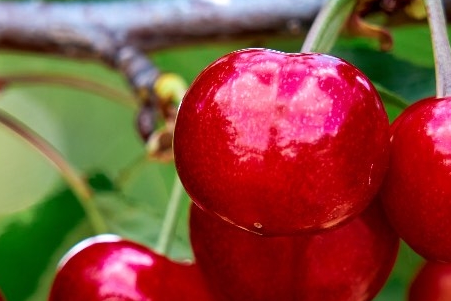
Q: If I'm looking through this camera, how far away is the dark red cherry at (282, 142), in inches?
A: 6.1 inches or so.
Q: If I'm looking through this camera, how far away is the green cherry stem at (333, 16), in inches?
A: 7.0 inches or so.
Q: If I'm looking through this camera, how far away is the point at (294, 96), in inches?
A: 6.1 inches or so.
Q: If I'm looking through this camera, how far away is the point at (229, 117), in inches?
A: 6.1 inches or so.
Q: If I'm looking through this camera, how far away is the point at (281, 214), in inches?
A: 6.1 inches or so.
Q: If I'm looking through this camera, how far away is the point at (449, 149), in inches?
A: 6.2 inches or so.
